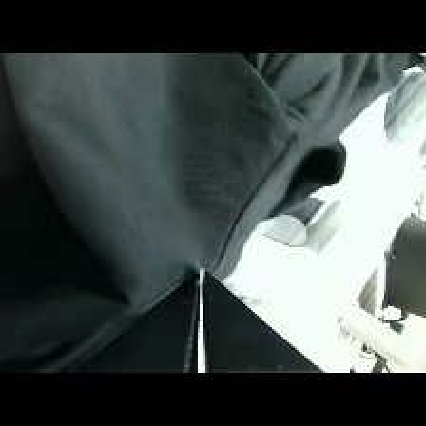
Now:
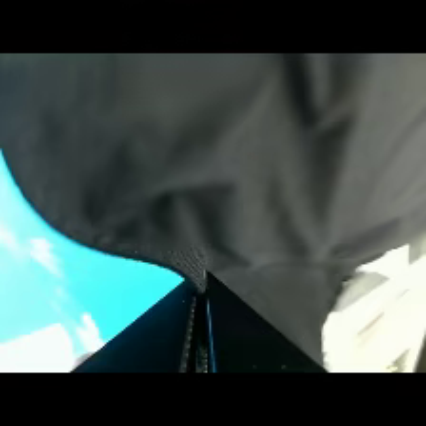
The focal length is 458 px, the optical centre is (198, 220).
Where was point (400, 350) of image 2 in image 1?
[364, 283]
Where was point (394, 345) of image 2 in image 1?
[356, 283]
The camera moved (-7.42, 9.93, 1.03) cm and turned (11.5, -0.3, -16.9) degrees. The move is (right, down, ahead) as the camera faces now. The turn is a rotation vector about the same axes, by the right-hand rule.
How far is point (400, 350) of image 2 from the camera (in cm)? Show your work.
Match in image 1: (364, 283)
Lens distortion: small
With the camera's turn undone = (364, 283) rotated by (-11.5, 0.3, 16.9) degrees = (336, 430)
Shift in y = 430 − 350 = 80 px
Pixels from centre = 430 − 220 = 210 px
Depth = (focal length × move down − pixels from centre × move ahead) / shift = (458 × 9.93 − 210 × 1.03) / 80 = (4547.94 − 216.3) / 80 = 4331.64 / 80 = 54.1 cm
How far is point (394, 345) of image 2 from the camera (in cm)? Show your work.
Match in image 1: (356, 283)
Lens distortion: small
With the camera's turn undone = (356, 283) rotated by (-11.5, 0.3, 16.9) degrees = (328, 427)
Shift in y = 427 − 345 = 82 px
Pixels from centre = 427 − 220 = 207 px
Depth = (focal length × move down − pixels from centre × move ahead) / shift = (458 × 9.93 − 207 × 1.03) / 82 = (4547.94 − 213.21) / 82 = 4334.73 / 82 = 52.9 cm
